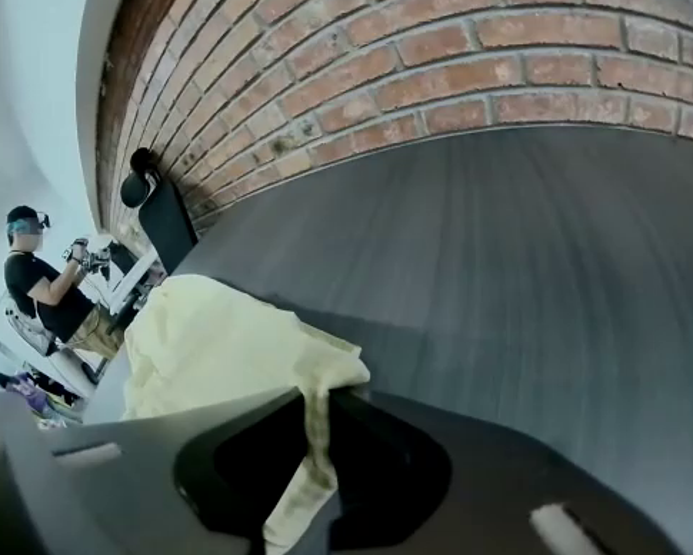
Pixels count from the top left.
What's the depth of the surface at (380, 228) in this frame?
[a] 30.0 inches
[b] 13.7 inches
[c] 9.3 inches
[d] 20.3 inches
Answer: c
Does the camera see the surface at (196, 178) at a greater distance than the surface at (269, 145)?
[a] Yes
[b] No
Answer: a
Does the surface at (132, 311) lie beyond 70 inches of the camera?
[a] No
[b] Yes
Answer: a
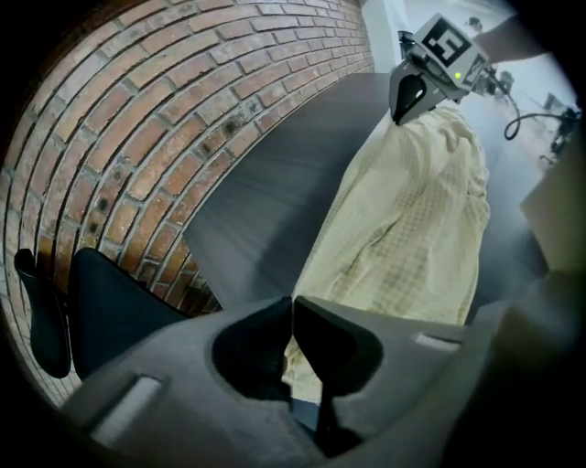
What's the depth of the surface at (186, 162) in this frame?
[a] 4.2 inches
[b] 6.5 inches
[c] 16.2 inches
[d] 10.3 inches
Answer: d
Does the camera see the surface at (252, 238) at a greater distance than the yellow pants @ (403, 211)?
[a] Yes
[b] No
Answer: a
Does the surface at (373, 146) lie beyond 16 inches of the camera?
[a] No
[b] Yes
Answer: a
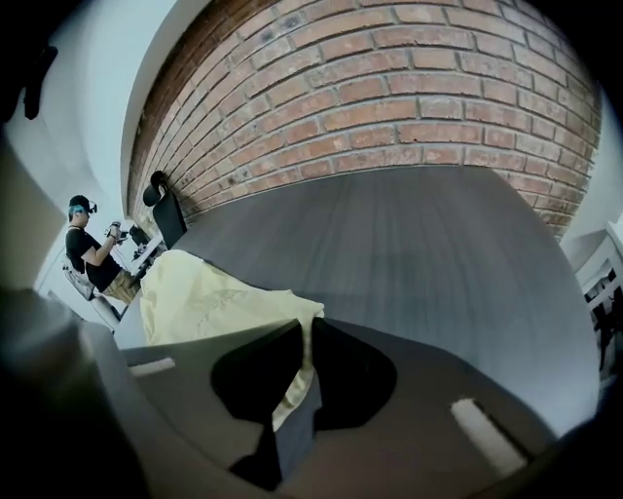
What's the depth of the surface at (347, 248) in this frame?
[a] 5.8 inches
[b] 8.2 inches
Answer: b
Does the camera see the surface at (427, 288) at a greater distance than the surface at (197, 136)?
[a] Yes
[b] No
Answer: b
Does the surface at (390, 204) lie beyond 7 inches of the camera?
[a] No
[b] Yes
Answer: b
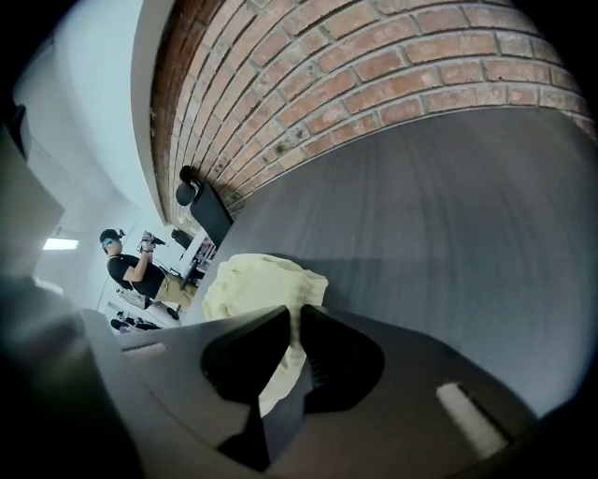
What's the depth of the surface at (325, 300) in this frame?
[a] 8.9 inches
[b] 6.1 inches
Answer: b
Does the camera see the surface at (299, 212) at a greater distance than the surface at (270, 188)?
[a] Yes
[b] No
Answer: b
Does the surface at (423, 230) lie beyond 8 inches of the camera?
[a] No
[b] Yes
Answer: a
